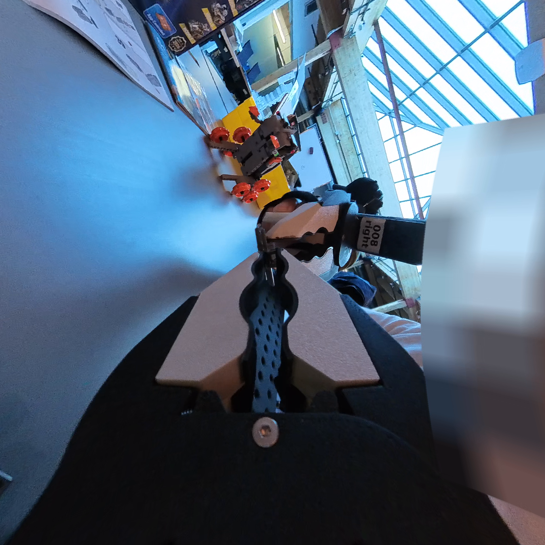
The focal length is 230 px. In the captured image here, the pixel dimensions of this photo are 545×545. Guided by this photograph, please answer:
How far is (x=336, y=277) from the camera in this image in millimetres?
1485

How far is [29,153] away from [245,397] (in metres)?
0.203

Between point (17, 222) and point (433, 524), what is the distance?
0.164 meters

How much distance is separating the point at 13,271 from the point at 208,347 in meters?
0.090

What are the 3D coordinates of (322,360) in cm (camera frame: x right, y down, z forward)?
(1.5, 2.7, 6.9)

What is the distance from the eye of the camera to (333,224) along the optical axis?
0.221 m

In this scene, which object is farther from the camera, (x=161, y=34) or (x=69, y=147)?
(x=161, y=34)

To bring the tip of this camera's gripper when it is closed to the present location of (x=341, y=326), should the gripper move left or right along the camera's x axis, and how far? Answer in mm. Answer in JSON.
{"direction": "right", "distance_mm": 25}

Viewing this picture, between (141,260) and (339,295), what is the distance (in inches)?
5.44

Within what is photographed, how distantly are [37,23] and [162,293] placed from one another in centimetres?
19.4

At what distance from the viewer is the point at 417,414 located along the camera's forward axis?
56 mm

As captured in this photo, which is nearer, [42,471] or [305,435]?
[305,435]

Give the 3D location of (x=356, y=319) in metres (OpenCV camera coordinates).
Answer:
(0.031, 0.017, 0.084)

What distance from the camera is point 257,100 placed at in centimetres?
429.6

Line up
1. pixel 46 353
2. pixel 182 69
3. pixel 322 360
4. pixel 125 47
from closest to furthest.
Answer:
pixel 322 360, pixel 46 353, pixel 125 47, pixel 182 69

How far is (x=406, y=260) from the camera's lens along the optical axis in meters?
0.239

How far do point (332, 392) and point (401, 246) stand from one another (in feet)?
0.734

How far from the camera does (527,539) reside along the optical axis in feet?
0.519

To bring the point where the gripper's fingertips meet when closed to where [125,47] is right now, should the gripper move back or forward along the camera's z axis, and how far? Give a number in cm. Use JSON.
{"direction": "forward", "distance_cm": 9.5}

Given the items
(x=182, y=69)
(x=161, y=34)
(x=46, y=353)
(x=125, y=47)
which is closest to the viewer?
(x=46, y=353)

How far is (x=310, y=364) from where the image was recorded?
0.068 m

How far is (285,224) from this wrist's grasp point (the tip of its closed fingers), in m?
0.028

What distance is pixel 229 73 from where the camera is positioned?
3.793 metres

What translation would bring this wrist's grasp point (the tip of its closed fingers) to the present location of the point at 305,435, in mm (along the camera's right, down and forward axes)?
(8, 50, -103)

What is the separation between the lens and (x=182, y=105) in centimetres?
35.1

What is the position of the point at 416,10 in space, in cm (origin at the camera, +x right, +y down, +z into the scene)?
(296.3, -537.6, 469.4)

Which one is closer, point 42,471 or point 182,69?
point 42,471
